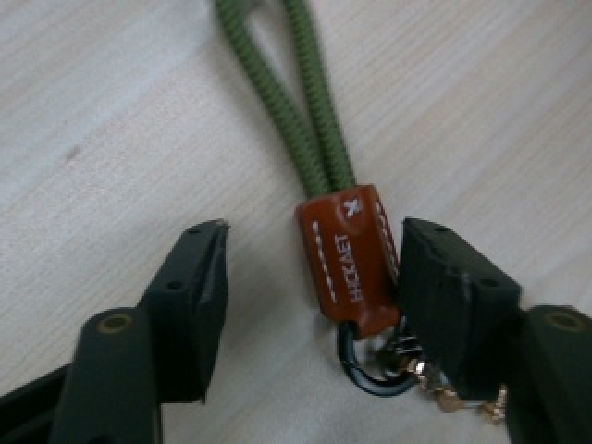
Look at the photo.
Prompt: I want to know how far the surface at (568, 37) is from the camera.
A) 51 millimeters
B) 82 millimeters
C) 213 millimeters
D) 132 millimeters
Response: D)

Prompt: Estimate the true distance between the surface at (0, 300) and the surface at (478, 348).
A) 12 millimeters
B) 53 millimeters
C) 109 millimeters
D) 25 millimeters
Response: C)

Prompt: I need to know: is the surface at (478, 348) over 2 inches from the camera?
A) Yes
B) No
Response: A)

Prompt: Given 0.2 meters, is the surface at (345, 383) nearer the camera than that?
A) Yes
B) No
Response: A)

